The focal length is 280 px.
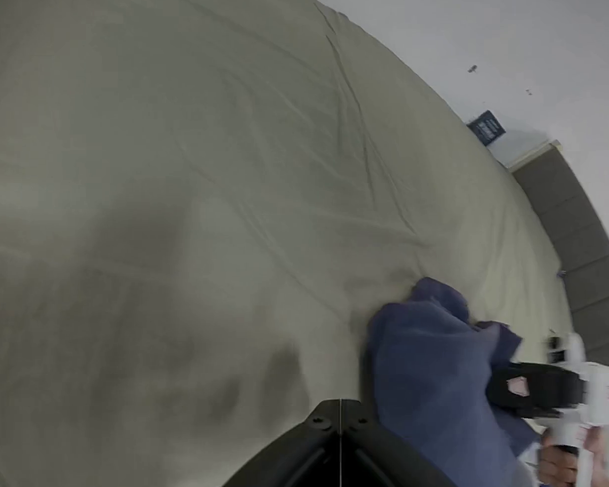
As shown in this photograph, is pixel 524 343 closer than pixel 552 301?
Yes

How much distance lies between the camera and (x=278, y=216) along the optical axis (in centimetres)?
17.9

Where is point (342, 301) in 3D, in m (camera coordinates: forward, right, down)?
(0.175, 0.024, 0.037)

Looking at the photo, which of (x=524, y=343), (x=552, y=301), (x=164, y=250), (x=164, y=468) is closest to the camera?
(x=164, y=468)

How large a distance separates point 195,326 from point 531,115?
1.532 meters

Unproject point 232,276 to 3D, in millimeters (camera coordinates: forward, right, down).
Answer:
(143, -37, 17)

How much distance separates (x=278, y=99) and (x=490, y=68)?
1145mm

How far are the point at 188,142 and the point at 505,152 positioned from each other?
1.538m

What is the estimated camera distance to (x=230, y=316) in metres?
0.132

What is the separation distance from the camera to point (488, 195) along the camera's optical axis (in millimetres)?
557

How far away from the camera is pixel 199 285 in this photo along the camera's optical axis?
0.131 meters

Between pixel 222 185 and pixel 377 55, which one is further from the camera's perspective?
pixel 377 55

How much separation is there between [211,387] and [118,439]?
0.049 meters

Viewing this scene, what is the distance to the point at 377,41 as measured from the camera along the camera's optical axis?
756mm

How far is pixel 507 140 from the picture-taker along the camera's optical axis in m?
1.109

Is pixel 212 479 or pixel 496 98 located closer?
pixel 212 479

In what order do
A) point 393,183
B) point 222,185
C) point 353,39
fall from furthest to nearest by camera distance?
point 353,39
point 393,183
point 222,185

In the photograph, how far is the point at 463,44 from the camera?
79.8cm

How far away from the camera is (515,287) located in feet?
1.381

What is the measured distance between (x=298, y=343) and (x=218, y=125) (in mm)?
154

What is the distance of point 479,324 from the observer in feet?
0.874

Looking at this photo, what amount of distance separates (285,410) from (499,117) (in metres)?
1.442

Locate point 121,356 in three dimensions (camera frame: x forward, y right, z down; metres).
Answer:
(0.096, -0.078, 0.043)
